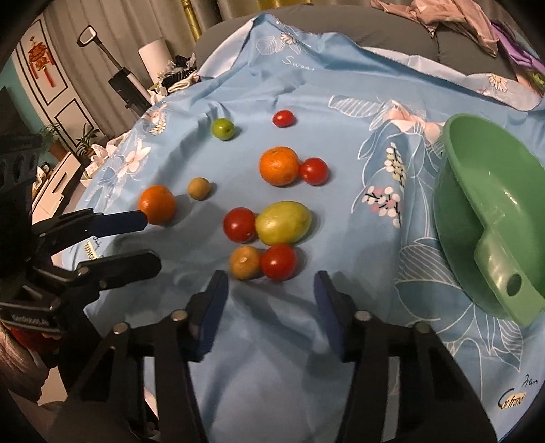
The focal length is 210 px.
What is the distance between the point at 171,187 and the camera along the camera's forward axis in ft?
0.823

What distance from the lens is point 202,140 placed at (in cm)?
29.3

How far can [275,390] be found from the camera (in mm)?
109

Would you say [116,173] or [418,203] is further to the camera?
[116,173]

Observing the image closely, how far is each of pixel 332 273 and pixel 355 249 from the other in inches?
0.97

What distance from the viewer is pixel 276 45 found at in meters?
0.415

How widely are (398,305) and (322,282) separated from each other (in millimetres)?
75

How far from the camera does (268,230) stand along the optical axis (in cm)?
15.7

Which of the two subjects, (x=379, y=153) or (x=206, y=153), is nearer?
(x=379, y=153)

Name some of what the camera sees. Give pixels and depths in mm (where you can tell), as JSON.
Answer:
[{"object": "small brown fruit", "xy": [244, 262], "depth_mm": 151}, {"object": "green bowl", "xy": [477, 191]}, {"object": "mandarin", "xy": [279, 166], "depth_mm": 192}, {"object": "yellow-green fruit", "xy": [283, 222], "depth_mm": 155}]

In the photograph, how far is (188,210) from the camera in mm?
224

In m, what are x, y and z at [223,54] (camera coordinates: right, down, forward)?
(-0.153, -0.517, 0.476)

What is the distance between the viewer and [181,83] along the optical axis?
0.558 metres

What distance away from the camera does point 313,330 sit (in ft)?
0.335

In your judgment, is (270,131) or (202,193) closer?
(202,193)

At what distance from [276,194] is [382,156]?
0.113 meters

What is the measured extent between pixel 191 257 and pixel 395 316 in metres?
0.182

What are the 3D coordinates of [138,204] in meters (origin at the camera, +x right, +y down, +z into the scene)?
(-0.153, -0.021, 0.200)
